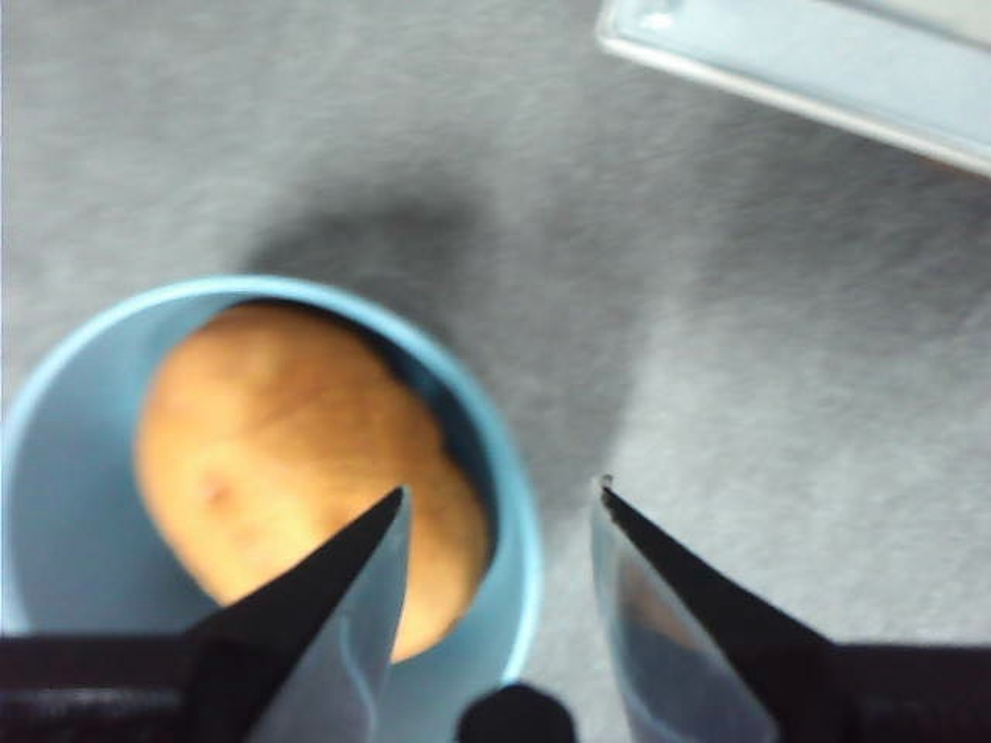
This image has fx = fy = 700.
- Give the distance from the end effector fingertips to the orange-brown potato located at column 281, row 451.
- 46 millimeters
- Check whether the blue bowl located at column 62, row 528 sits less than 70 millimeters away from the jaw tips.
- Nope
